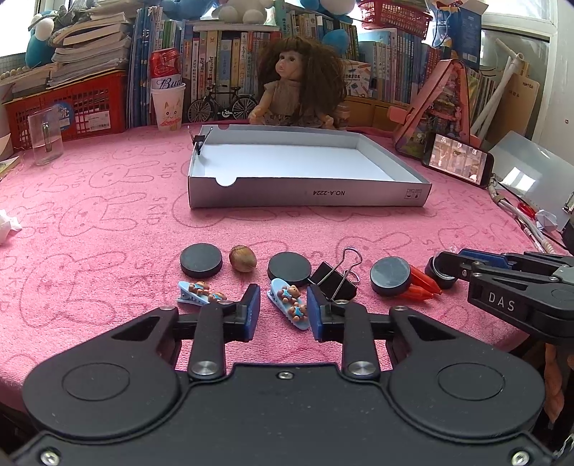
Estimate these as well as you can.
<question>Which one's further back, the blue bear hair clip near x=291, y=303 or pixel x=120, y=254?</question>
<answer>pixel x=120, y=254</answer>
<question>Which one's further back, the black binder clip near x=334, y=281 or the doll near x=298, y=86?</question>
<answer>the doll</answer>
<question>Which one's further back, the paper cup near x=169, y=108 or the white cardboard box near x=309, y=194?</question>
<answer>the paper cup</answer>
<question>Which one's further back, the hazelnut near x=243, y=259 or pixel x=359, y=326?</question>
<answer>the hazelnut near x=243, y=259</answer>
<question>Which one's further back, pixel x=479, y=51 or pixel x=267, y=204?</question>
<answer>pixel x=479, y=51</answer>
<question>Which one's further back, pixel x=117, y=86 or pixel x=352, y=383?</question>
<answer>pixel x=117, y=86</answer>
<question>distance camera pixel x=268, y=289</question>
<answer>192 mm</answer>
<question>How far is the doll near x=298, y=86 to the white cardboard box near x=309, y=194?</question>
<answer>345 mm</answer>
